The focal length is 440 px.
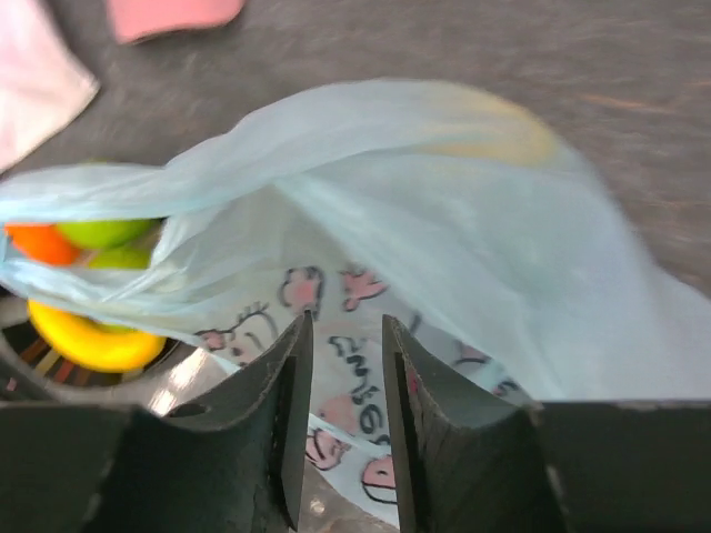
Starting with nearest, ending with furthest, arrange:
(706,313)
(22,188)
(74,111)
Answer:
1. (22,188)
2. (706,313)
3. (74,111)

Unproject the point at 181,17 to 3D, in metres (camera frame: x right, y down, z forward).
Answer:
(-0.172, -0.251, 0.431)

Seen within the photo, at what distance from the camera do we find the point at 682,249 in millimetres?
405

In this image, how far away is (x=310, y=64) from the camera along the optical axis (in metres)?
0.46

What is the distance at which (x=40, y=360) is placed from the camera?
1.368 feet

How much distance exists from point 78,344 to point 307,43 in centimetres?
37.2

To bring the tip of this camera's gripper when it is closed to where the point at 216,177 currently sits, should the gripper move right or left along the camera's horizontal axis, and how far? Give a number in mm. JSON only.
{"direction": "left", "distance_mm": 69}

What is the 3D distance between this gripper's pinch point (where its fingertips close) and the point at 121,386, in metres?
0.35

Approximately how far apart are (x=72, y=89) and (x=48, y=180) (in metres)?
0.34

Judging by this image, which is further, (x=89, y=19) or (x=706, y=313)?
(x=89, y=19)

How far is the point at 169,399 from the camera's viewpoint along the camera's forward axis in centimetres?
42.6

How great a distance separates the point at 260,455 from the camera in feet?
0.21

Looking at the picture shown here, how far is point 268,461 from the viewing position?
0.225 feet

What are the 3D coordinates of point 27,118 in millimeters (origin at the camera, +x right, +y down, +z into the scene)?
(-348, -159, 458)

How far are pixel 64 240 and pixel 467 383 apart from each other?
0.43 metres

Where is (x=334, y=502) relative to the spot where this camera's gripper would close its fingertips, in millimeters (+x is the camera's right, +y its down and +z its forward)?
(-15, 199, 254)

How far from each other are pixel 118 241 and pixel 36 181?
206mm

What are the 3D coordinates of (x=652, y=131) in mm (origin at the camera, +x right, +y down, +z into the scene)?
(292, -133, 420)

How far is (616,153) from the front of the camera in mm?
420

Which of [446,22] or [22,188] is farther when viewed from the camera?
[446,22]

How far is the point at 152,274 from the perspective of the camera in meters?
0.23

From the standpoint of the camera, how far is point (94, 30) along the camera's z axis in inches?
18.84

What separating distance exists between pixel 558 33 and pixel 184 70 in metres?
0.39

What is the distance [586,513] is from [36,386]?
20.32 inches

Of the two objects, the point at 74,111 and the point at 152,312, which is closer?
the point at 152,312

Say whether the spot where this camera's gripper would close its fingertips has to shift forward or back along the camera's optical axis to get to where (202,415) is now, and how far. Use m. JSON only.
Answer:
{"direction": "back", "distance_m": 0.078}

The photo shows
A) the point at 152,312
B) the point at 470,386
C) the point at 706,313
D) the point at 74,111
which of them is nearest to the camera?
the point at 470,386
